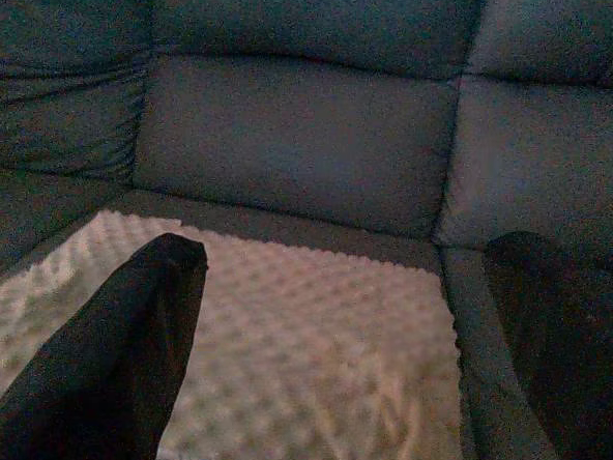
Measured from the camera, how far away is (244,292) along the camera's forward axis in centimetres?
41.2

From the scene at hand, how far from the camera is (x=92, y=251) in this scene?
17.66 inches

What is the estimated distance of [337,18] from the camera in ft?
2.046

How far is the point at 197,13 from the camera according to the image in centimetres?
66.1

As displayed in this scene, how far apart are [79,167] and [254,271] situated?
47.4 cm

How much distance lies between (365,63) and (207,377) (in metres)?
0.529

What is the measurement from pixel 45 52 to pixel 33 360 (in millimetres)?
790

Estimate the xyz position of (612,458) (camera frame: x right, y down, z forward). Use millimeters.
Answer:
(45, 33, 61)

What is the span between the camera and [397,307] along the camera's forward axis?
41.2cm

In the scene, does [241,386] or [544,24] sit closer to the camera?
[241,386]

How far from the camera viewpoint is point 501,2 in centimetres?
58.9

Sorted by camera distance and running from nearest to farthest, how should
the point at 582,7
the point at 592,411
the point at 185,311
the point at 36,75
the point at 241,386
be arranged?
1. the point at 592,411
2. the point at 185,311
3. the point at 241,386
4. the point at 582,7
5. the point at 36,75

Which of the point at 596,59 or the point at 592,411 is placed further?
the point at 596,59

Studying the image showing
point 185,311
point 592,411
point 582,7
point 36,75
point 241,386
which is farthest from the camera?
point 36,75

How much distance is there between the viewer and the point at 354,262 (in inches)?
18.87

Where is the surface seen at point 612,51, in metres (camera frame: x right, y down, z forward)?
(0.436, -0.255, 0.585)

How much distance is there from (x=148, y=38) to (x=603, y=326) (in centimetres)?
79.6

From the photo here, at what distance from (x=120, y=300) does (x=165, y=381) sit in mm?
18

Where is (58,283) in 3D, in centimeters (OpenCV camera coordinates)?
(-22.3, 4.8, 38.4)

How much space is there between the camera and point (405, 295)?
1.419ft

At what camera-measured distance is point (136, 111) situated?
0.733m

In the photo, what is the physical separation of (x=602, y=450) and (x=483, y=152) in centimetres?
63.9

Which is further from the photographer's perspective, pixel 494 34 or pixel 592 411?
pixel 494 34
